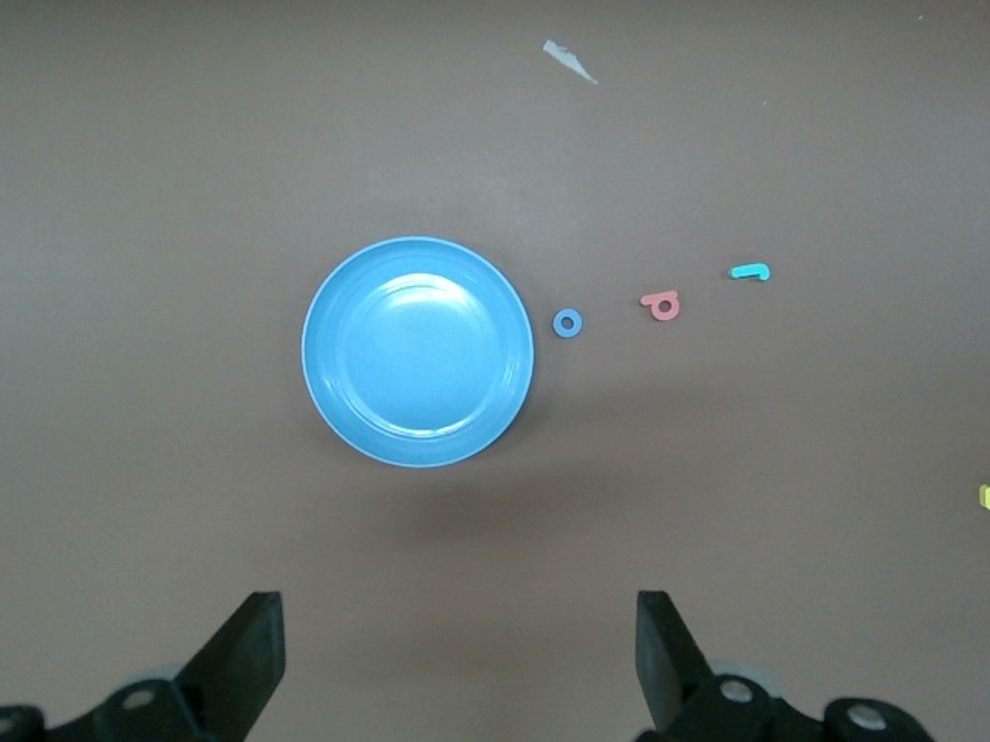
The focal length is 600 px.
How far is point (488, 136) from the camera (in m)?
0.509
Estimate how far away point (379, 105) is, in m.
0.505
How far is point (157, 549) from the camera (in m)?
0.559
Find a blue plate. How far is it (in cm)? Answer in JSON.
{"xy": [418, 336], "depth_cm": 52.7}
